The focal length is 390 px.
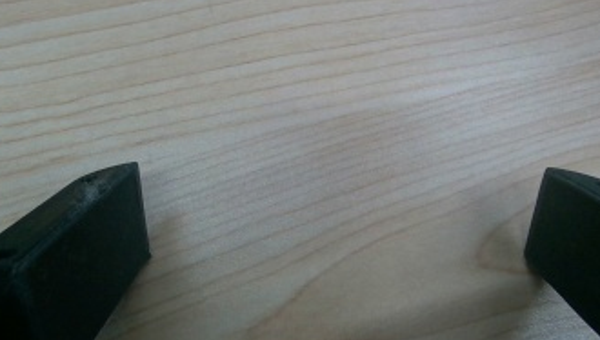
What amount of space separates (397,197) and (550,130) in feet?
0.16

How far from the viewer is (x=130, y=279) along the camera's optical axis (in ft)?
0.27

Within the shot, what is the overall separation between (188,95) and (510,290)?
0.10 meters

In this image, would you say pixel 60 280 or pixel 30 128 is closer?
pixel 60 280

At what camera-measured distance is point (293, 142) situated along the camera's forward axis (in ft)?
0.35

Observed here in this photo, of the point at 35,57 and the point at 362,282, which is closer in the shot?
the point at 362,282

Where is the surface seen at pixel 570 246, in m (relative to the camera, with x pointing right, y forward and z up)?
(0.049, 0.071, -0.014)

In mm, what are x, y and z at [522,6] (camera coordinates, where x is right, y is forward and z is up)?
(75, 130, 55)

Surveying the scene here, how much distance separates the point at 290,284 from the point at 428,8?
99 millimetres

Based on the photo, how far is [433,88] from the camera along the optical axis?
0.12 m

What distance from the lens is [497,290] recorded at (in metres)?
0.09

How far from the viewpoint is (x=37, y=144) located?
0.351 feet

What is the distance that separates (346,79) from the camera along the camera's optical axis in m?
0.12

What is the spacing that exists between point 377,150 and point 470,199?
27 millimetres

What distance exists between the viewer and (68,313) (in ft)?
0.21

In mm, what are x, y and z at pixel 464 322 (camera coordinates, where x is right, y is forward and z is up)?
(38, 90, -35)

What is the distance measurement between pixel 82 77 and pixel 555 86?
14.2 cm

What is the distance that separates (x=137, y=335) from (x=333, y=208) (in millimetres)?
54

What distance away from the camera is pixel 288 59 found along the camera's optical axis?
0.12 meters

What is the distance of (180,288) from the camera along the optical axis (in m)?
0.09

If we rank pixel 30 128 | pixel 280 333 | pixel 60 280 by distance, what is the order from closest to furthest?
pixel 60 280
pixel 280 333
pixel 30 128

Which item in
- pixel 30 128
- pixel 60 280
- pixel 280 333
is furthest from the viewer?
pixel 30 128

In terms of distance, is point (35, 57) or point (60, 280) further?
point (35, 57)
